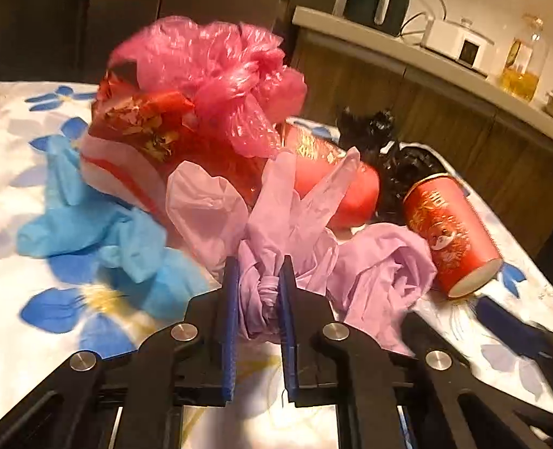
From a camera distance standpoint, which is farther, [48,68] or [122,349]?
[48,68]

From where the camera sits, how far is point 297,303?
93mm

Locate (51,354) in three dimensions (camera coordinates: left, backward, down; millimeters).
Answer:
(104, -123, 65)

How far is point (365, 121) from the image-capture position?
29.0cm

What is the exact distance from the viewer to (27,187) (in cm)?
19.8

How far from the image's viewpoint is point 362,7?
948 mm

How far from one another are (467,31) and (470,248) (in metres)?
1.02

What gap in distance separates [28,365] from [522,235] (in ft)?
4.02

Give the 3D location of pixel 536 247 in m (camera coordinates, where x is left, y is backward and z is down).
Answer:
(-0.904, -0.902, 0.108)

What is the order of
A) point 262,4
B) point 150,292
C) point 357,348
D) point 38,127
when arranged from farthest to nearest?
1. point 262,4
2. point 38,127
3. point 150,292
4. point 357,348

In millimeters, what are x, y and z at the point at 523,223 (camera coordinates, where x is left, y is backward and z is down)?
(-811, -879, 22)

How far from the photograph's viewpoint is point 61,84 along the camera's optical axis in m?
0.37

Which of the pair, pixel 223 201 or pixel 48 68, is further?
pixel 48 68

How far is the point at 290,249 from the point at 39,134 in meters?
0.28

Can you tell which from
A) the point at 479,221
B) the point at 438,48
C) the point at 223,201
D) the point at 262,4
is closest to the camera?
the point at 223,201

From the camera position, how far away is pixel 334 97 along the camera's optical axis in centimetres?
89.4

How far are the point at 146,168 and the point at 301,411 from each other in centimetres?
15.0

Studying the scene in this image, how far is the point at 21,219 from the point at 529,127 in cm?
109.2

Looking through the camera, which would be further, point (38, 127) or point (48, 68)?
point (48, 68)

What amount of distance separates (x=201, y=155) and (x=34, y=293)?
0.12 meters

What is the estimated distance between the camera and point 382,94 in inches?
33.26

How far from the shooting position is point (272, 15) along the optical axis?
702 millimetres

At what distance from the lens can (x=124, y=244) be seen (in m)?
0.16
